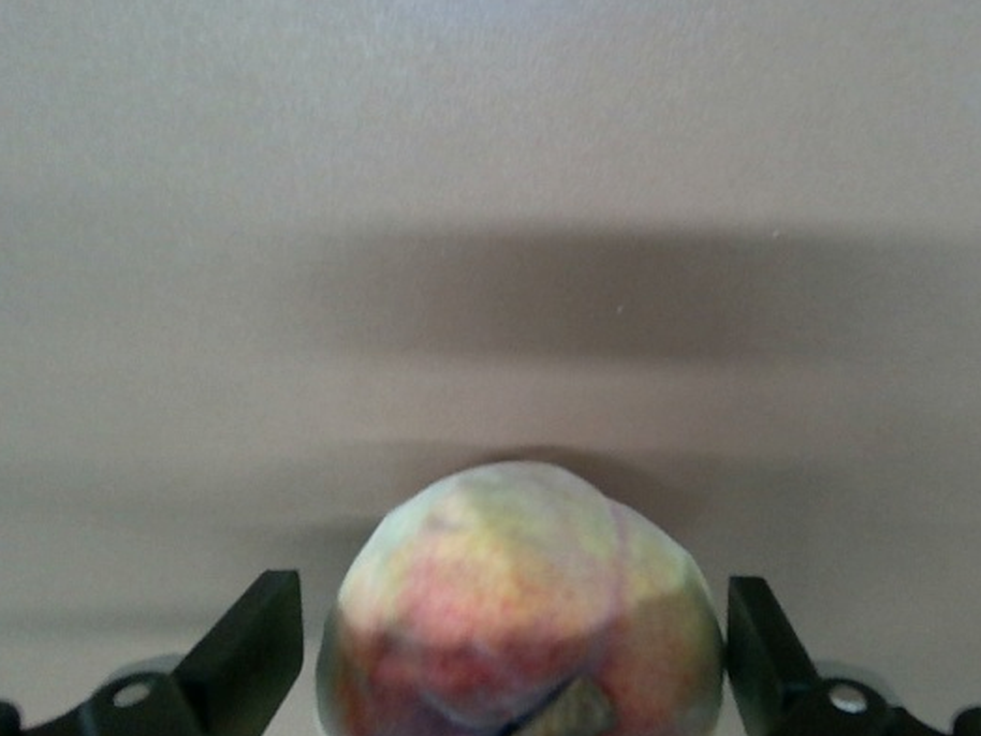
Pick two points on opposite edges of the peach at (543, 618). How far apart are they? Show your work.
True size ≈ 7.4 cm
Opposite edges: (328, 618), (716, 618)
Size in pixels = 716 - 328 = 388 px
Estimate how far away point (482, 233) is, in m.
0.162
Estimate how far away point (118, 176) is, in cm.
15.6
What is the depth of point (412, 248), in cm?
16.2
